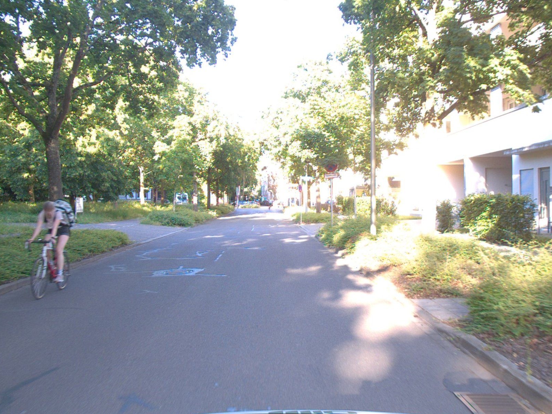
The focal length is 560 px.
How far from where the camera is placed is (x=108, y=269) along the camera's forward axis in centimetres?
1361

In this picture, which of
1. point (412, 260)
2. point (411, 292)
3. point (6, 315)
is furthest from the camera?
point (412, 260)

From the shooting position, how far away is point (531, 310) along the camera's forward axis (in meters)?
6.01

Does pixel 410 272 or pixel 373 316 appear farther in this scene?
pixel 410 272

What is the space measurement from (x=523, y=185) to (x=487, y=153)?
4889mm

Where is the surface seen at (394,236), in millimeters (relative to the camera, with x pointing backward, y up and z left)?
(-13826, -708, -2956)

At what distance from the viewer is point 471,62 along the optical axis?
36.9ft

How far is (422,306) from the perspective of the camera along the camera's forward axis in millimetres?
8382

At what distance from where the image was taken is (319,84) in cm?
3821

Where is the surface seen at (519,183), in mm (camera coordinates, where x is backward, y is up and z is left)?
(-25306, 1032, -11110)

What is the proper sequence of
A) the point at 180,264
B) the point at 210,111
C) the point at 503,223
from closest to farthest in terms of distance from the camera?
the point at 180,264, the point at 503,223, the point at 210,111

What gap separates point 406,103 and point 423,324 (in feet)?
32.5

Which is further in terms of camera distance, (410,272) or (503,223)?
(503,223)

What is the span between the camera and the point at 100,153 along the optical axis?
35.8 m

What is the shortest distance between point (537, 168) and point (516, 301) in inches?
754

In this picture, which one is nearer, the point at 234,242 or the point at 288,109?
the point at 234,242

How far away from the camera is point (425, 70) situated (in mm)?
12716

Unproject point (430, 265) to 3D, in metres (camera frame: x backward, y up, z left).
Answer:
(-9.70, -0.98, -2.69)

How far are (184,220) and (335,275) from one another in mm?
24540

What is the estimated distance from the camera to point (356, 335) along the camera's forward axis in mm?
6641

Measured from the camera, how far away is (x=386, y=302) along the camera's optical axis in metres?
8.82

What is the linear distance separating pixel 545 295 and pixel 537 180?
1913 cm

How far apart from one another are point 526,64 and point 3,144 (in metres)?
38.6
